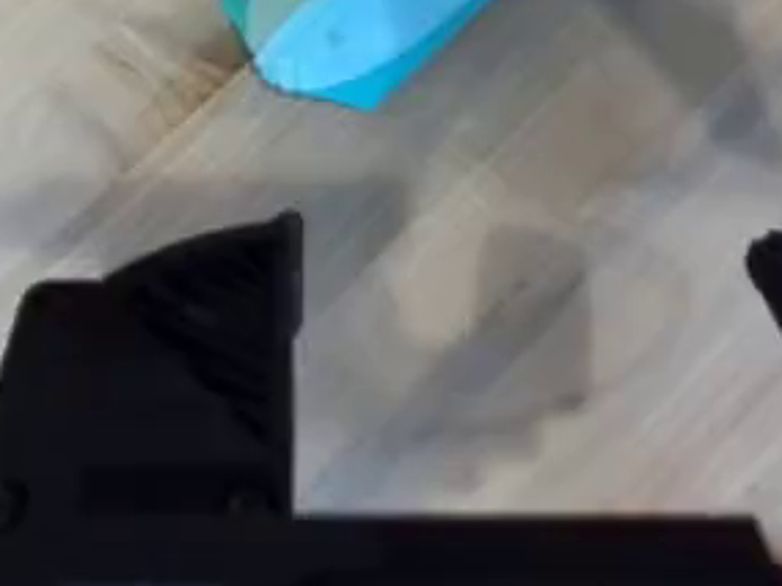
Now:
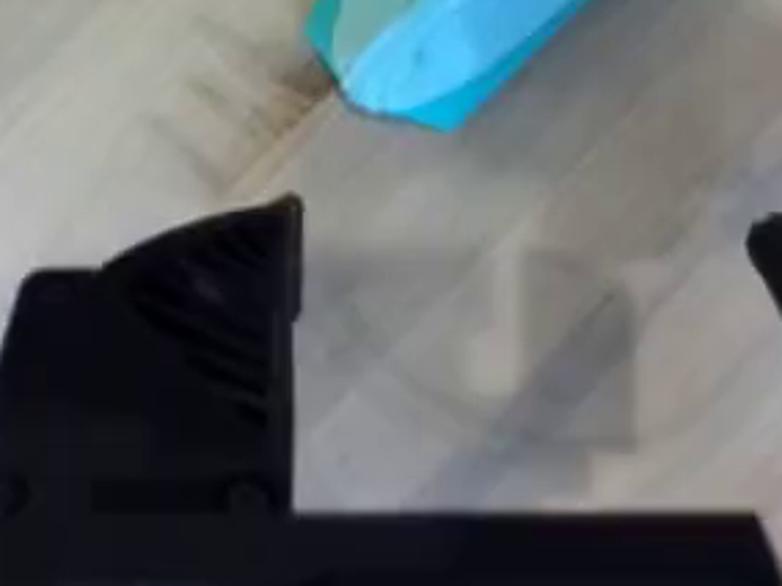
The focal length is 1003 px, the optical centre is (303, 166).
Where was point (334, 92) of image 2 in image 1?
[248, 67]
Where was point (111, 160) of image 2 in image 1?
[9, 129]
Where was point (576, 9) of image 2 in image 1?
out of view
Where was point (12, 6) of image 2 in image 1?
out of view
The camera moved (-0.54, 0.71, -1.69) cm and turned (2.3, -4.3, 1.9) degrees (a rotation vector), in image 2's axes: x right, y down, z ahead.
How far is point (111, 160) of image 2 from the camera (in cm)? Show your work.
Match in image 1: (9, 129)
Lens distortion: small
Corrected for the turn = (9, 129) rotated by (-2.3, 4.3, -1.9) degrees = (89, 178)
Parallax in x = 89 - 111 = -22 px
Pixels from centre = 89 - 303 = -214 px
Depth = (focal length * move right - pixels from centre * move ahead) / parallax = (1003 * (-0.54) - (-214) * (-1.69)) / (-22) = (-541.62 - 361.66) / (-22) = -903.28 / (-22) = 41.1 cm
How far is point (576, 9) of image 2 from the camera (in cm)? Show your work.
Match in image 1: out of view, so can't triangulate
Depth by eye ≈ 42.6 cm
